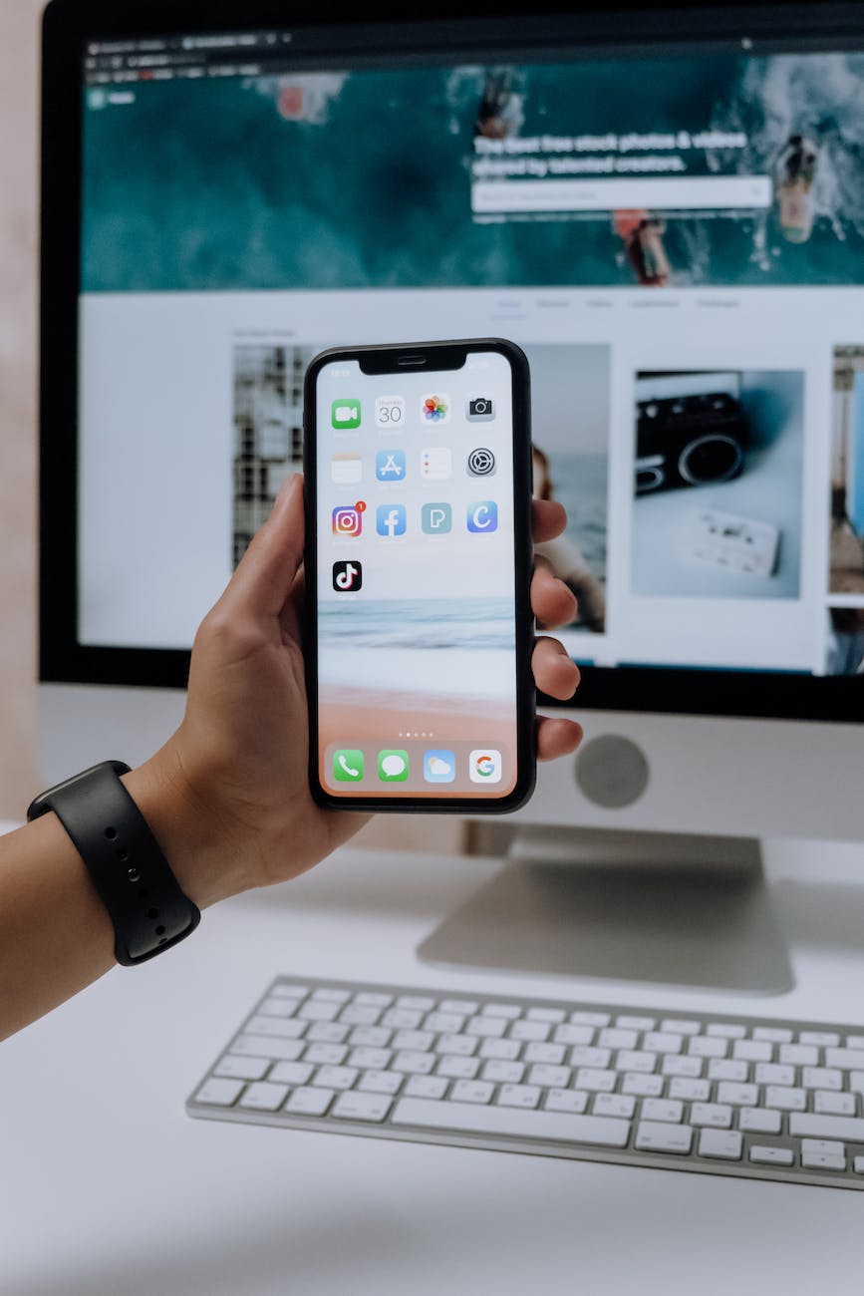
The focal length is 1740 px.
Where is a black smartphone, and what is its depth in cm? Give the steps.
Location: (422, 575)
Edges: (418, 346), (422, 809)
Span in pixels = sqrt((422 - 418)^2 + (809 - 346)^2) = 463 px
Physical span: about 16.9 cm
Depth = focal length * physical span / span in pixels = 1740 * 16.9 / 463 = 63.5 cm
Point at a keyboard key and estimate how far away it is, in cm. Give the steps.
Location: (513, 1122)
Edges: (394, 1111), (627, 1134)
Span in pixels = sqrt((627 - 394)^2 + (1134 - 1111)^2) = 234 px
Physical span: about 7.9 cm
Depth = focal length * physical span / span in pixels = 1740 * 7.9 / 234 = 58.7 cm
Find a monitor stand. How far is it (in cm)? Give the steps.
Location: (622, 911)
Edges: (448, 916), (772, 916)
Span in pixels = 772 - 448 = 324 px
Physical span: about 15.1 cm
Depth = focal length * physical span / span in pixels = 1740 * 15.1 / 324 = 81.1 cm
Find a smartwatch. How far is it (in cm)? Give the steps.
Location: (121, 862)
Edges: (77, 774), (167, 947)
Span in pixels = sqrt((167 - 77)^2 + (947 - 774)^2) = 195 px
Physical span: about 6.8 cm
Depth = focal length * physical span / span in pixels = 1740 * 6.8 / 195 = 60.7 cm
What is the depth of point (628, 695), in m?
0.774
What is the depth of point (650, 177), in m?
0.757
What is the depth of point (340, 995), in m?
0.668
